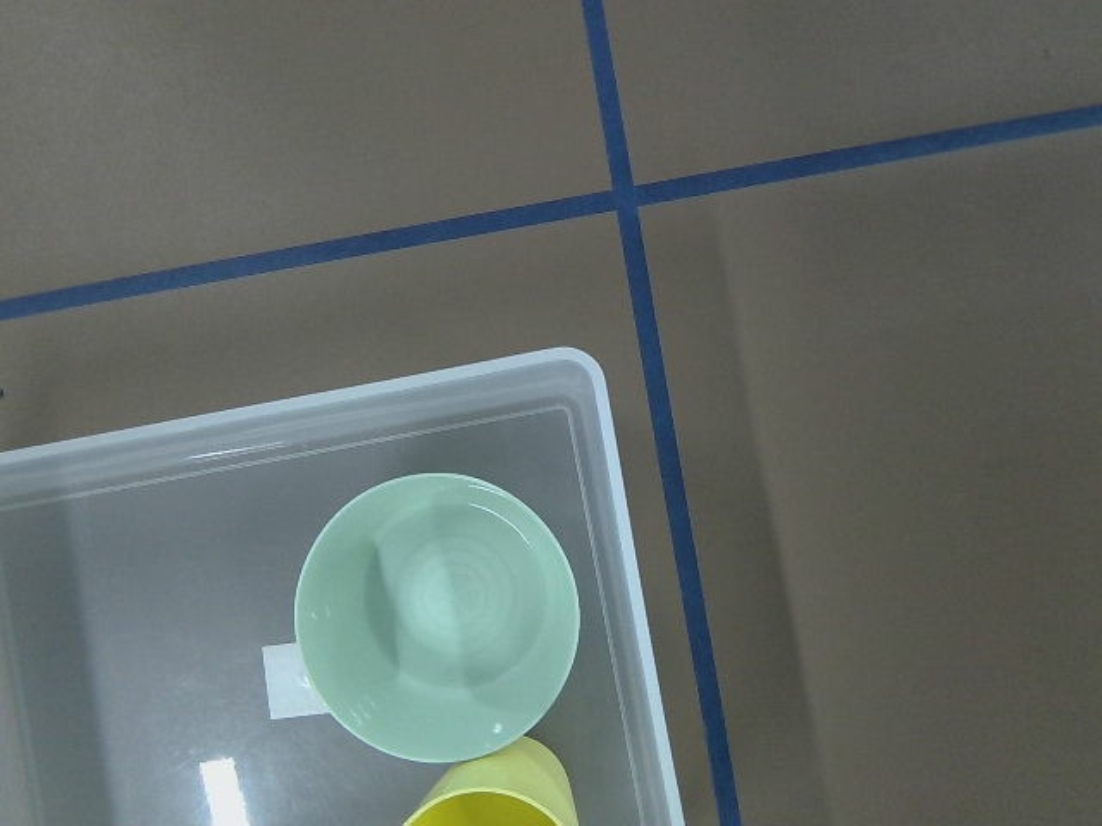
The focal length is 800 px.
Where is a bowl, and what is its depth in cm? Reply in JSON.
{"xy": [438, 618], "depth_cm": 37.9}
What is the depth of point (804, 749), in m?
0.37
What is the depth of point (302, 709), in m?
0.38
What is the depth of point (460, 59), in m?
0.39
